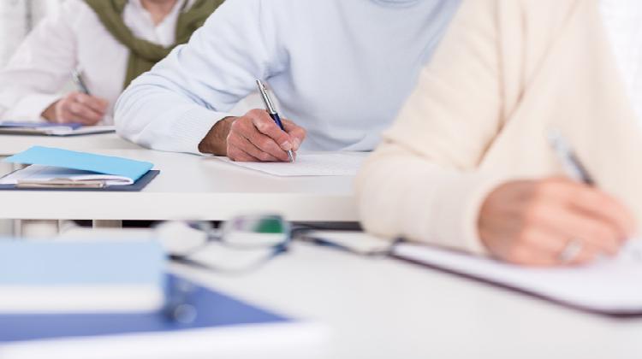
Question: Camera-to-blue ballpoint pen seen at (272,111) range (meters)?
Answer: 1.93 meters.

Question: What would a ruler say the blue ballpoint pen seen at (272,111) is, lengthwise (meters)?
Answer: 0.13 meters.

